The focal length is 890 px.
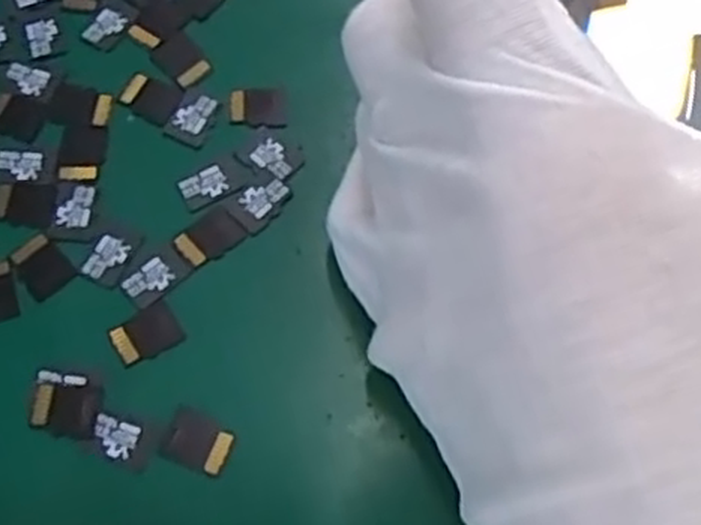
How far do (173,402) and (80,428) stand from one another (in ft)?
0.066

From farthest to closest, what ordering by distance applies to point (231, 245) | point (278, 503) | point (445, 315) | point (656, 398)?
point (231, 245)
point (278, 503)
point (445, 315)
point (656, 398)

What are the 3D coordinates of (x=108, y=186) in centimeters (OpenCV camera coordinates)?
(-5.8, -1.8, 21.6)

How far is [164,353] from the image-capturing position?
20.1cm

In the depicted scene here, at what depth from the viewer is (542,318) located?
13.6 centimetres

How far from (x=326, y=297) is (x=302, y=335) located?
0.011 metres

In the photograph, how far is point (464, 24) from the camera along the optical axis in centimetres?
14.0

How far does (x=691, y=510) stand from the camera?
129 mm

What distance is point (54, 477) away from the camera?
0.618 ft

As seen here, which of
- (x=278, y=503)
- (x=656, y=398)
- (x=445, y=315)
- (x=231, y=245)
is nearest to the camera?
(x=656, y=398)

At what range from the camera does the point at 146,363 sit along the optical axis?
0.200 meters

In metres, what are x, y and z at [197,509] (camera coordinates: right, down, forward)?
(-0.032, 0.052, 0.187)

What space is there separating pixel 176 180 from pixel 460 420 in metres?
0.096

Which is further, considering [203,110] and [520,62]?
[203,110]

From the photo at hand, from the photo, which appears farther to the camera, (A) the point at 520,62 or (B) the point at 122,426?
(B) the point at 122,426

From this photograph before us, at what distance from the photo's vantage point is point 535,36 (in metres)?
0.138

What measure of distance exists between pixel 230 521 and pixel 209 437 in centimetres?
1.9

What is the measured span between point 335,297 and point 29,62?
102mm

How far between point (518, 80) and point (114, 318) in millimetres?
111

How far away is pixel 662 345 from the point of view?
130 millimetres

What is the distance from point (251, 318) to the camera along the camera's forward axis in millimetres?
205

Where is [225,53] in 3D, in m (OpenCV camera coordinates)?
(-0.032, -0.054, 0.232)

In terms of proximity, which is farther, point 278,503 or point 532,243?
point 278,503
